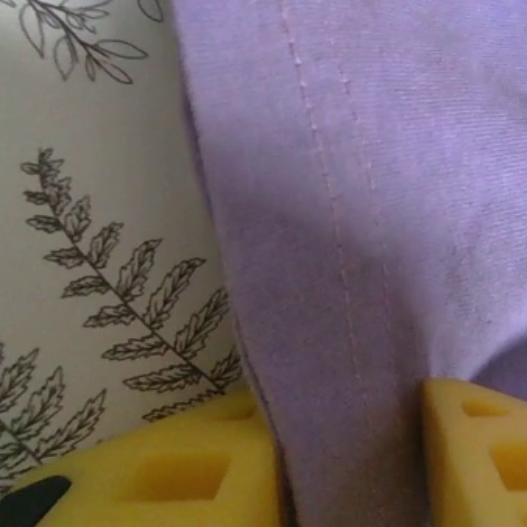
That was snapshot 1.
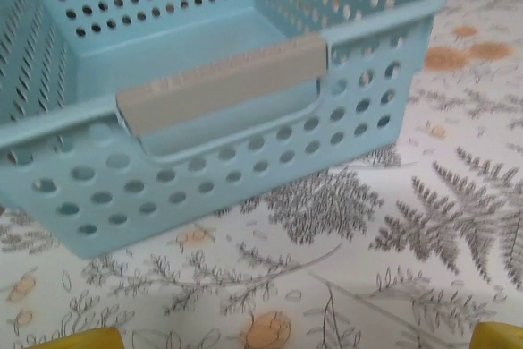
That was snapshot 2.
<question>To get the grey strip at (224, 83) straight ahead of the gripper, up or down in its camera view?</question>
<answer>Up</answer>
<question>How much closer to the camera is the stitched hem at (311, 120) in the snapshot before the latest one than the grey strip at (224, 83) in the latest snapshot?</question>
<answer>3.7 cm</answer>
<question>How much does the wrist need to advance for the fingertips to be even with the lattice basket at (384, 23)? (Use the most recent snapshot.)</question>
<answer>8.8 cm</answer>
